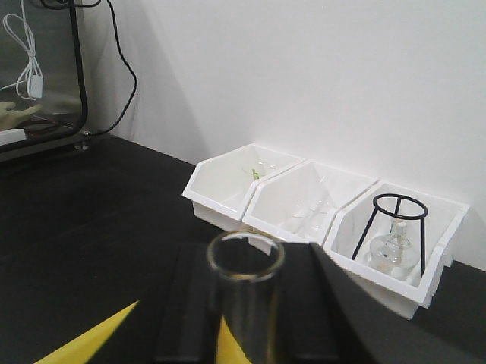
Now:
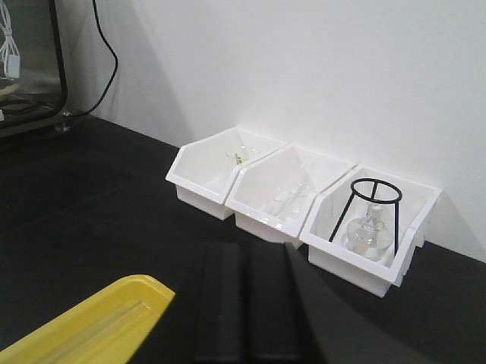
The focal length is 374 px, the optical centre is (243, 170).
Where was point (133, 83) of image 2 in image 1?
[151, 102]
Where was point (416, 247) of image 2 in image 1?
[444, 267]
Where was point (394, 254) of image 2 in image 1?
[421, 273]
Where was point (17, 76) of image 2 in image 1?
[40, 96]
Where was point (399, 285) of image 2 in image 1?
[427, 307]
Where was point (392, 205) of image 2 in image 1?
[418, 221]
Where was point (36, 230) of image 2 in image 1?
[53, 247]
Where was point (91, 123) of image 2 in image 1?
[110, 142]
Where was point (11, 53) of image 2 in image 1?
[34, 74]
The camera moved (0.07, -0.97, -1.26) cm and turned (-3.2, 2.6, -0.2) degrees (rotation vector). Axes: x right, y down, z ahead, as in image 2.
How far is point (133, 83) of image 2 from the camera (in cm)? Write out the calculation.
Same point in image 1: (151, 102)
Lens distortion: small
Without the rotation = (151, 102) rotated by (3.2, -2.6, 0.2) degrees = (132, 79)
Disparity in y = 79 - 83 = -4 px, too small to triangulate
Estimated depth ≈ 112.0 cm
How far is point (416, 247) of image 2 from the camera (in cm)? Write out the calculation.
Same point in image 1: (444, 267)
Lens distortion: small
Without the rotation = (444, 267) rotated by (3.2, -2.6, 0.2) degrees = (420, 244)
Disparity in x = 420 - 416 = 4 px, too small to triangulate
Estimated depth ≈ 72.0 cm
